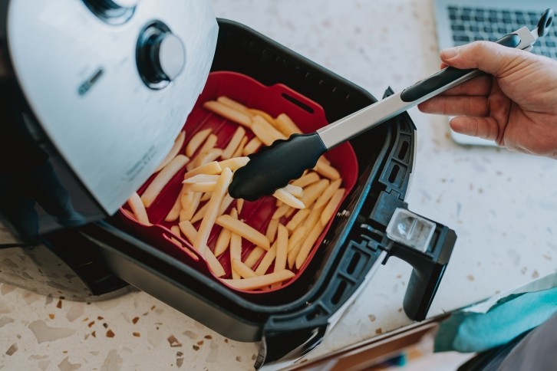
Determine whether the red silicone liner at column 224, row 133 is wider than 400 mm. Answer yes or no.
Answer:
no
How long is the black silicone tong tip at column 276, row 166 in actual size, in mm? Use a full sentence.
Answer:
The true length of the black silicone tong tip at column 276, row 166, not its pixel size, is 87 mm.
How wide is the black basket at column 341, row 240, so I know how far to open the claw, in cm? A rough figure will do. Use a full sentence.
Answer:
The span of the black basket at column 341, row 240 from edge to edge is 25 cm.
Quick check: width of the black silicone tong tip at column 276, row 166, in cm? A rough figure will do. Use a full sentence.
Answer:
In reality, the black silicone tong tip at column 276, row 166 is 3 cm wide.
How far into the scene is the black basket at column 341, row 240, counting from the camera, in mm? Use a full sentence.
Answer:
In this image, the depth of the black basket at column 341, row 240 is roughly 574 mm.
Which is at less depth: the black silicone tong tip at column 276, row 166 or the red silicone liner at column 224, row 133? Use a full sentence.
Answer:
Checking the black silicone tong tip at column 276, row 166 against the red silicone liner at column 224, row 133, the one with less depth is the black silicone tong tip.
